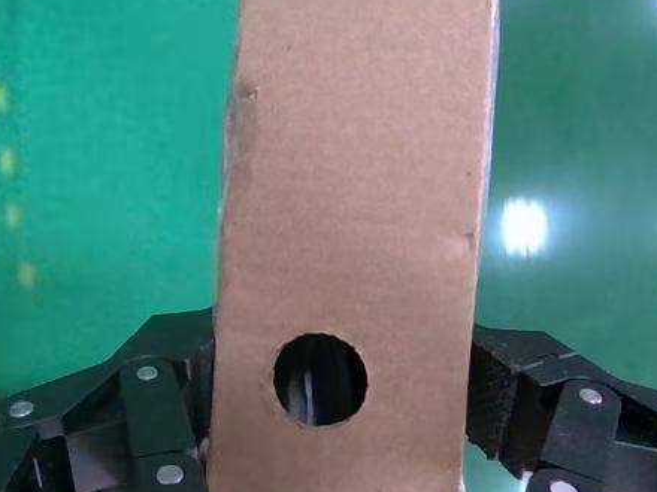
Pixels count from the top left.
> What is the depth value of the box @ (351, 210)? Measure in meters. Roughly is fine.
0.12 meters
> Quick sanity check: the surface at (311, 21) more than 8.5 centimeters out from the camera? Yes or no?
yes
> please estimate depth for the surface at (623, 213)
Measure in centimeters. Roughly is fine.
78 centimeters
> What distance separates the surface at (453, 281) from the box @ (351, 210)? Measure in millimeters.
23 millimeters
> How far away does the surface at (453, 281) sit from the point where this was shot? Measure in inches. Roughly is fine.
5 inches
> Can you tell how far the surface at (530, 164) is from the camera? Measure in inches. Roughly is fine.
29 inches
